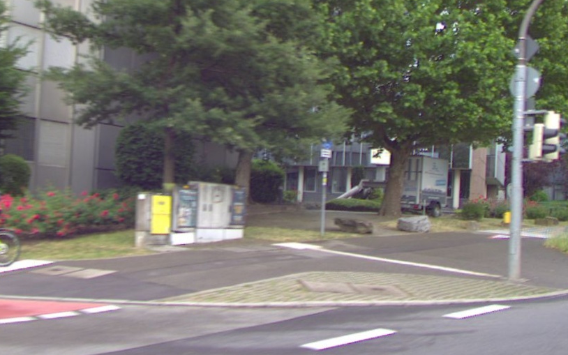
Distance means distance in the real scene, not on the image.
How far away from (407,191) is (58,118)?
14.6 m

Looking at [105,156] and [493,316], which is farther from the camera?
[105,156]

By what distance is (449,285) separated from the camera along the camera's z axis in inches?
481

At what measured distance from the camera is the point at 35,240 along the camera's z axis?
16.1 meters

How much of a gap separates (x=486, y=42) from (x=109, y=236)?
47.2 feet

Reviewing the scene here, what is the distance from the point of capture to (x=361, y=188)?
1668 inches

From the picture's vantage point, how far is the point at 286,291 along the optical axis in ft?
35.2

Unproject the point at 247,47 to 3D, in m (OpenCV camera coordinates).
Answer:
(-0.84, -2.78, 15.60)

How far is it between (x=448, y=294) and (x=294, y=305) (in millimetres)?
2652

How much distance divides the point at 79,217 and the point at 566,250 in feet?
40.6

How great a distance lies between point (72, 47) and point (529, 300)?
20543mm

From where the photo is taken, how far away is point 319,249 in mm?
16321

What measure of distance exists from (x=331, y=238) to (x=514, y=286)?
22.4 ft

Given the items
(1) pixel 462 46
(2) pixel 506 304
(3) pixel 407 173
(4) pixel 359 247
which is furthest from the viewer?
(3) pixel 407 173

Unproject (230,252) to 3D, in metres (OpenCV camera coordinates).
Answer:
(-1.14, 1.53, 14.72)

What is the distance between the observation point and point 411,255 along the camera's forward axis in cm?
1639

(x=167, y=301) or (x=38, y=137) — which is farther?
(x=38, y=137)

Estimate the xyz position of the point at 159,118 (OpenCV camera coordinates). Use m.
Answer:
(-3.20, -1.48, 17.63)

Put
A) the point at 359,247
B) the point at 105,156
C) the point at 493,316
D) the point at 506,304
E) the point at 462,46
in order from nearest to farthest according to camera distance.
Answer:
1. the point at 493,316
2. the point at 506,304
3. the point at 359,247
4. the point at 462,46
5. the point at 105,156

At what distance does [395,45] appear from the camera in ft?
77.1

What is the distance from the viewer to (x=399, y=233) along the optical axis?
21.5 meters

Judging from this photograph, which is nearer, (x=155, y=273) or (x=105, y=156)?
(x=155, y=273)

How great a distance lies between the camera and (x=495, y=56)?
2442 centimetres
